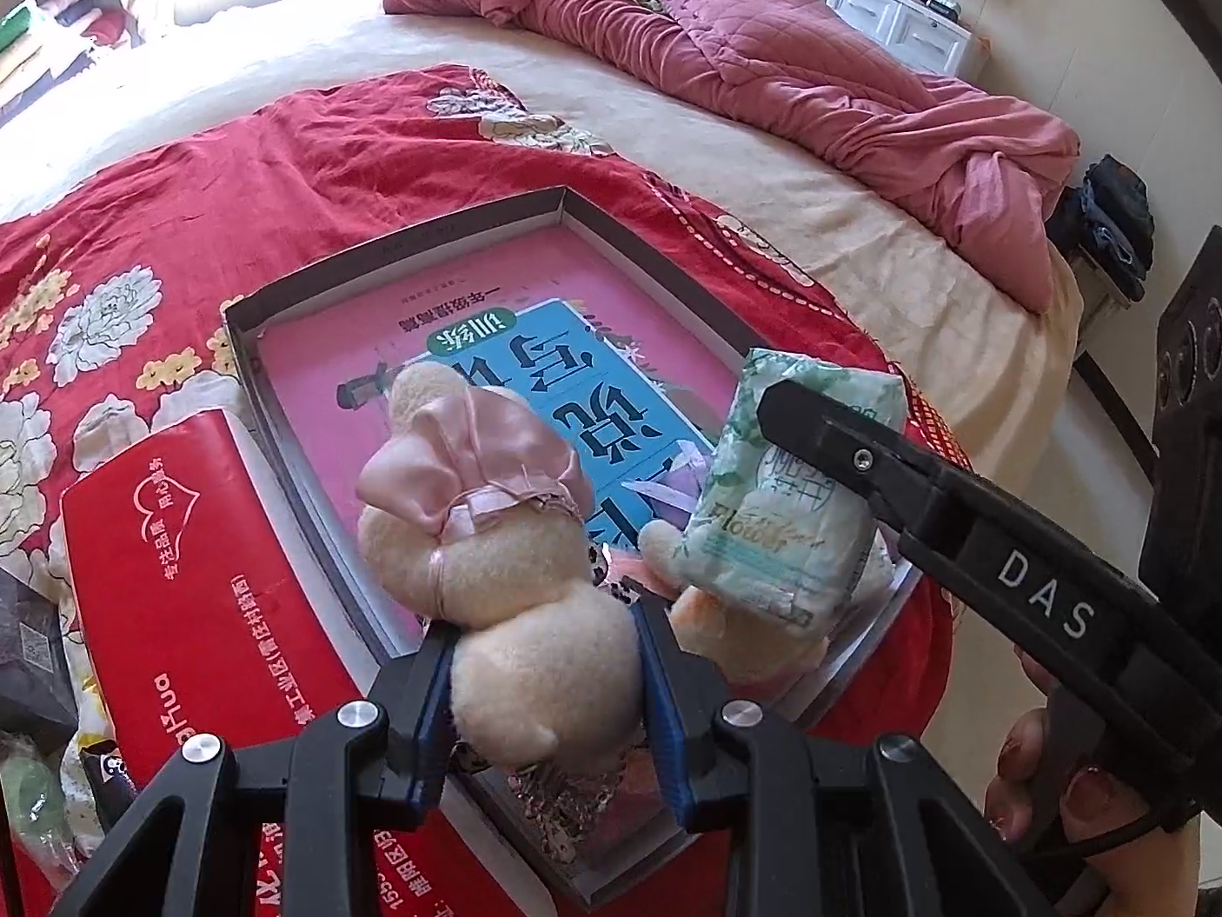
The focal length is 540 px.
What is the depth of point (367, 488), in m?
0.109
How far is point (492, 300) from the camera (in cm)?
28.7
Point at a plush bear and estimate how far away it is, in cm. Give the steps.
Location: (478, 500)
Edges: (399, 602), (587, 543)
Span in the image = sqrt((587 - 399)**2 + (602 - 543)**2) = 197 px
True span ~ 4.1 cm
Depth = focal length * true span / span in the image = 540 * 4.1 / 197 = 11.2 cm
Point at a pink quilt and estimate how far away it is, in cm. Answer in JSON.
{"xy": [743, 45], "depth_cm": 48.1}
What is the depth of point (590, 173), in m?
0.350
